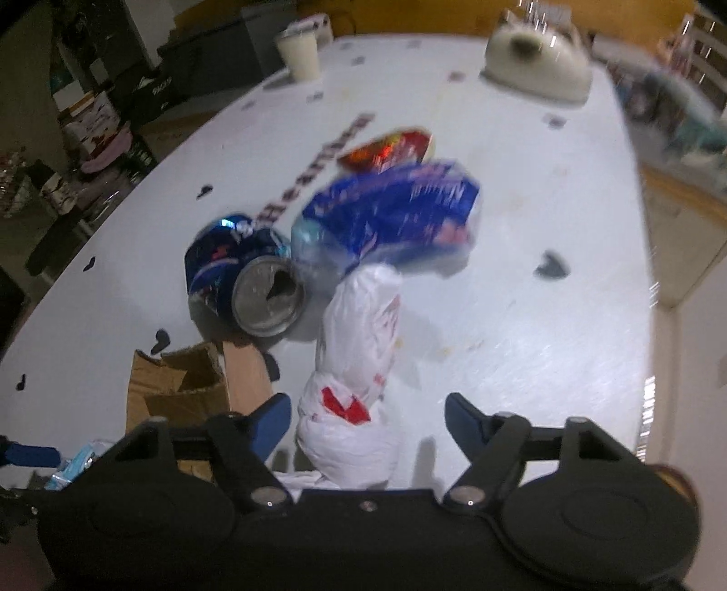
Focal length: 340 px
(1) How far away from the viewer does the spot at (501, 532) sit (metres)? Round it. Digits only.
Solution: 0.04
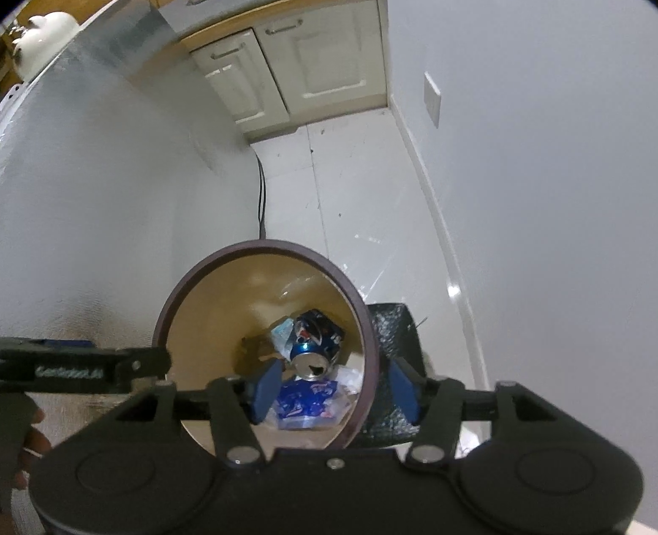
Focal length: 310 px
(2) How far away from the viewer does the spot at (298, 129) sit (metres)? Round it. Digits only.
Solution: 1.06
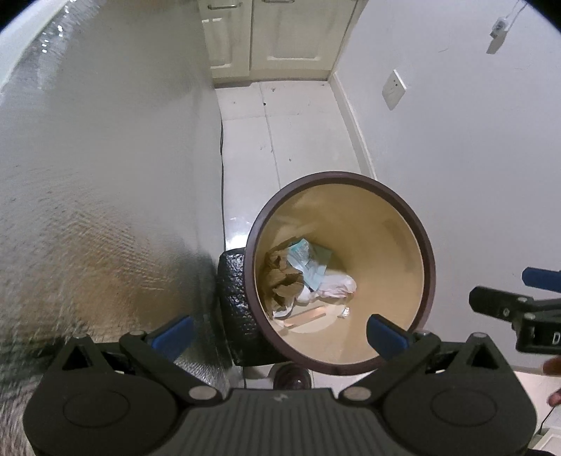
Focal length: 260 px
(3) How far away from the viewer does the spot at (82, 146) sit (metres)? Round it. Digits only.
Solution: 0.11
